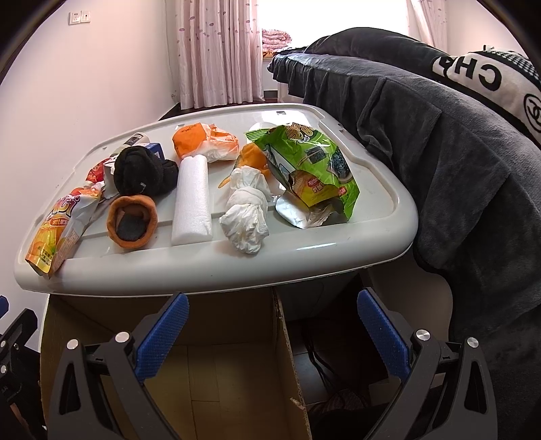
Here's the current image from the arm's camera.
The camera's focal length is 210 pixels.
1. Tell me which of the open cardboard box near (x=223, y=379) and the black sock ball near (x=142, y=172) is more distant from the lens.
The open cardboard box.
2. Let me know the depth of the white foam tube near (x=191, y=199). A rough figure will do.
7 inches.
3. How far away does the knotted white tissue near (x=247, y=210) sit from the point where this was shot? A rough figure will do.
6 inches.
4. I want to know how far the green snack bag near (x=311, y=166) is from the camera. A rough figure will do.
7 inches.
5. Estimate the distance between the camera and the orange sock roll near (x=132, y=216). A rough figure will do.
6 inches.
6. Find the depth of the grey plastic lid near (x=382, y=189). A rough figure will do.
9 inches.
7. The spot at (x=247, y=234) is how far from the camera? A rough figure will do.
6 inches.
